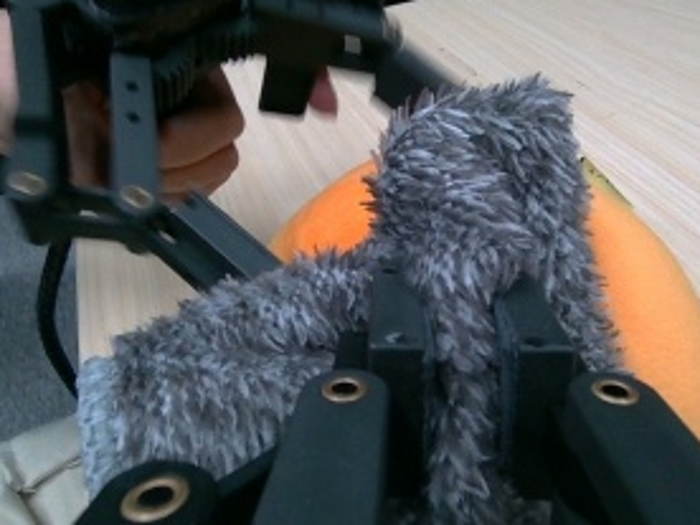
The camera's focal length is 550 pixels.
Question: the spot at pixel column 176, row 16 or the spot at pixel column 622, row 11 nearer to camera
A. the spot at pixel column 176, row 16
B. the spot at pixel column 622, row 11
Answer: A. the spot at pixel column 176, row 16

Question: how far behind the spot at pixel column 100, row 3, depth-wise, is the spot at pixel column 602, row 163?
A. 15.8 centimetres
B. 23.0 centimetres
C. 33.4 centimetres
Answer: A. 15.8 centimetres

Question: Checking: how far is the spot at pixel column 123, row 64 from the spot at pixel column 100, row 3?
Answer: 1.7 centimetres

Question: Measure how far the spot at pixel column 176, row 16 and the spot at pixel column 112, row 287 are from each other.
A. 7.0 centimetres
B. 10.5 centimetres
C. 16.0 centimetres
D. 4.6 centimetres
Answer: C. 16.0 centimetres

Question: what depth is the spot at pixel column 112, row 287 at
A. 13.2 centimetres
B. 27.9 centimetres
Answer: B. 27.9 centimetres

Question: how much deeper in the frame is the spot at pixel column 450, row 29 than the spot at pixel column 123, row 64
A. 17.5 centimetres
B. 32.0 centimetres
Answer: B. 32.0 centimetres

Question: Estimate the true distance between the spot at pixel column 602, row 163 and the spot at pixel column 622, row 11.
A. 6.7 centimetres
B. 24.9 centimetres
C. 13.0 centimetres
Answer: B. 24.9 centimetres

